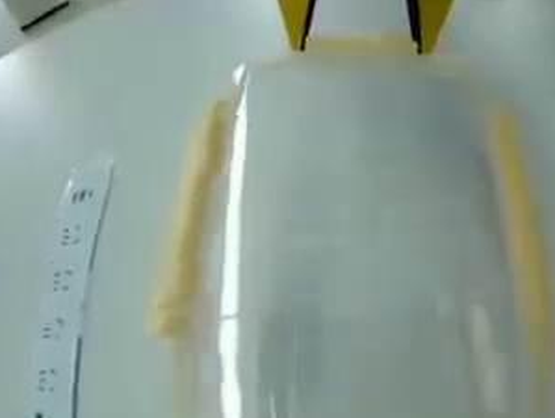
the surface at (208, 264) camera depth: 26.6cm
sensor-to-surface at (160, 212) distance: 31.1cm
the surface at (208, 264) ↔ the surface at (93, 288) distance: 10.7cm
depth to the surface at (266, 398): 19.6cm
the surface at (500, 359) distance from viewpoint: 19.0cm
